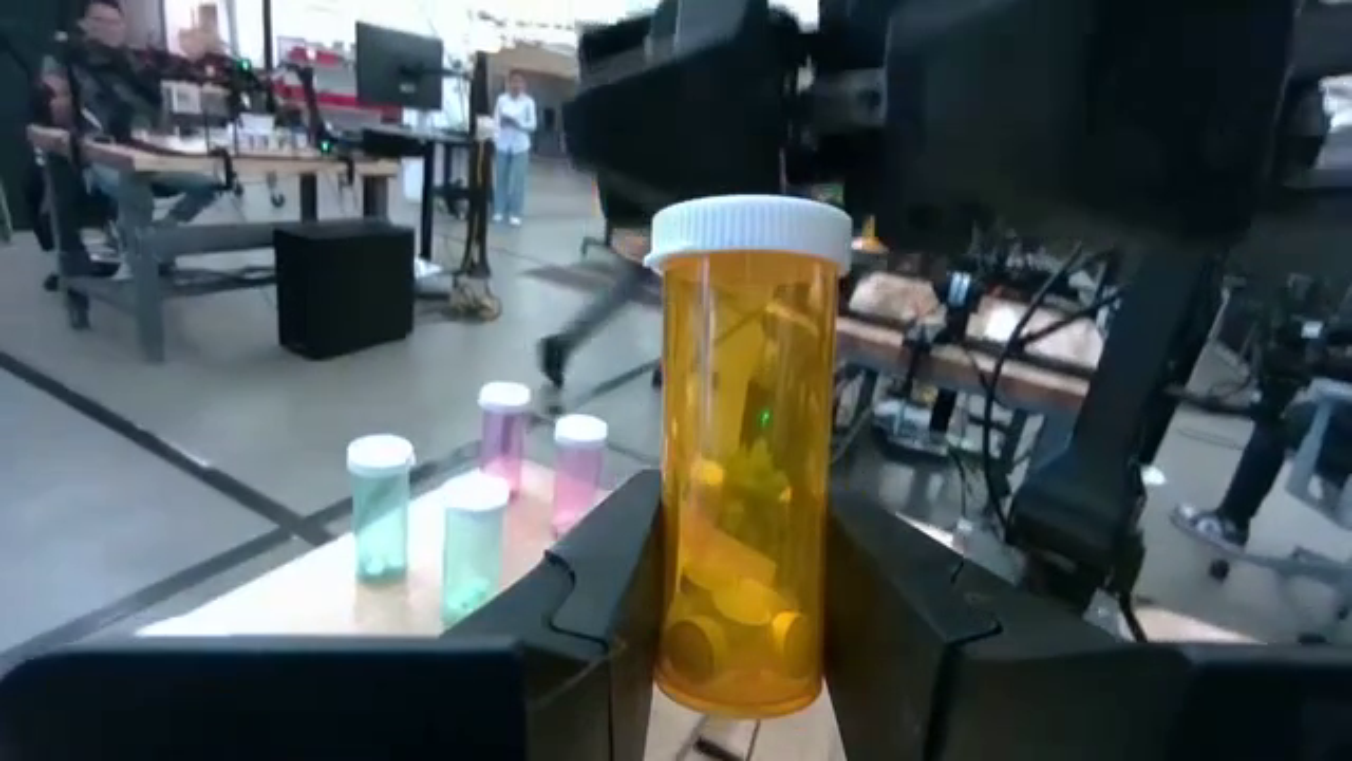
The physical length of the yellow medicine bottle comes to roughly 6.4 cm.
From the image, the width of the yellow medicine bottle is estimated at 2.1 cm.
